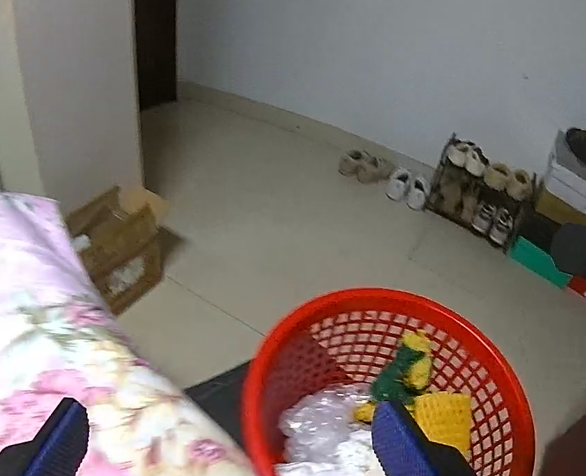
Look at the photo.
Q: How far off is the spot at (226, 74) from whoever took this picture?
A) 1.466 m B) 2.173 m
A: B) 2.173 m
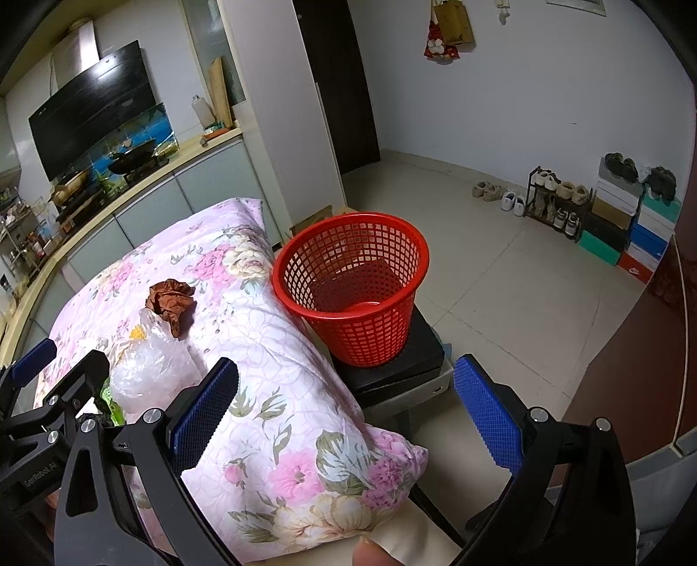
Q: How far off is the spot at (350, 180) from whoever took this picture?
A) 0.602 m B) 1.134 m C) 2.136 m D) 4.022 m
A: C) 2.136 m
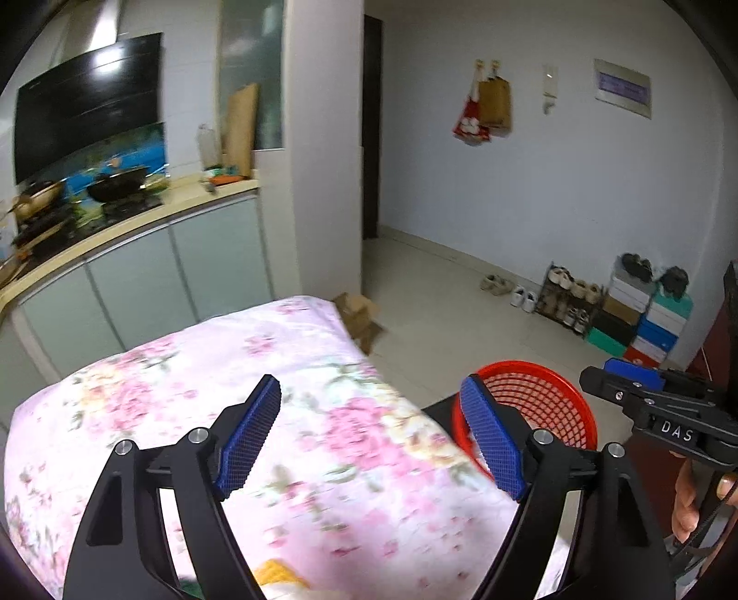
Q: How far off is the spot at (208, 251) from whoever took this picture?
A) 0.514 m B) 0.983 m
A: B) 0.983 m
